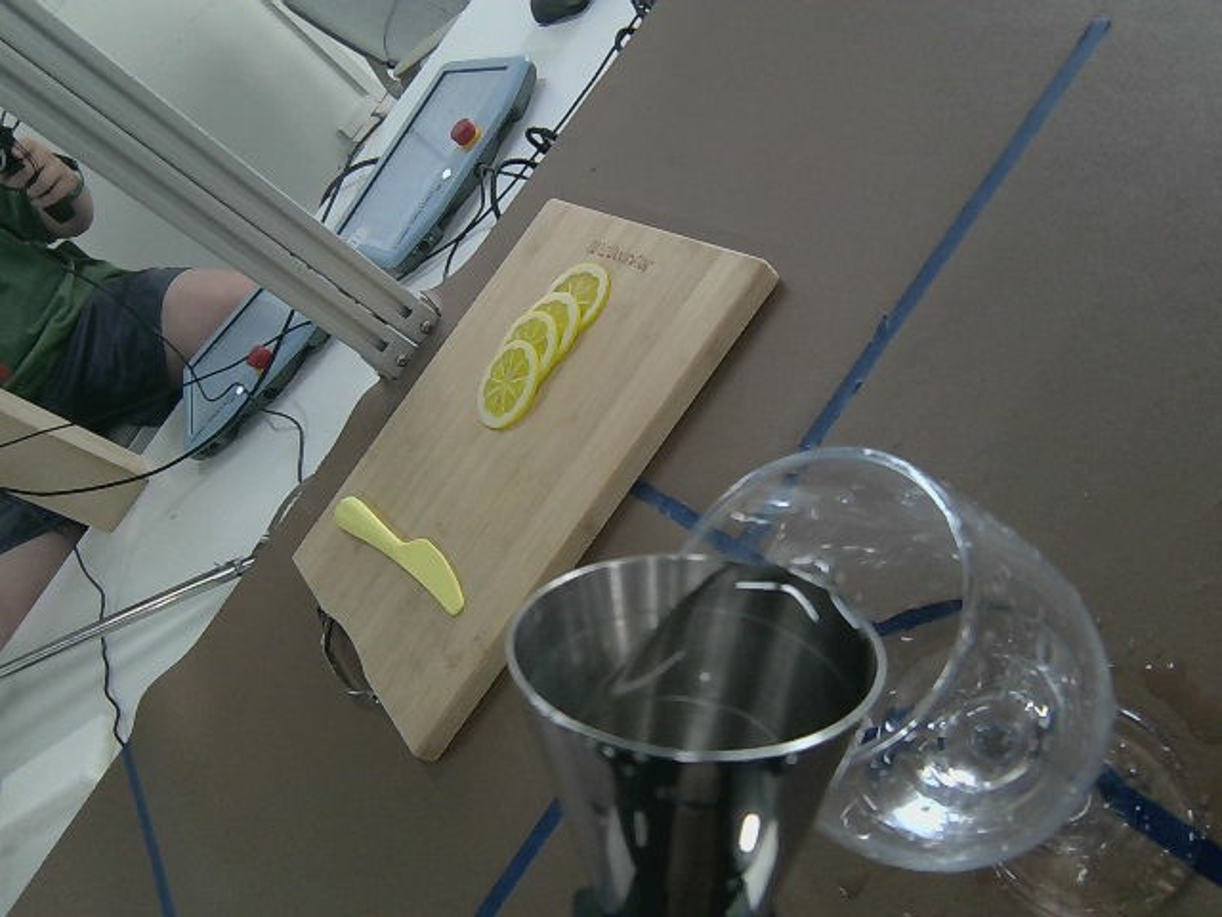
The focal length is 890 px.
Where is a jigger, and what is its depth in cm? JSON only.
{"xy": [697, 688], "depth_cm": 17.9}
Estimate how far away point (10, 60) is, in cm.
49.9
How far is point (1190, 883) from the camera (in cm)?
26.5
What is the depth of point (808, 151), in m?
0.532
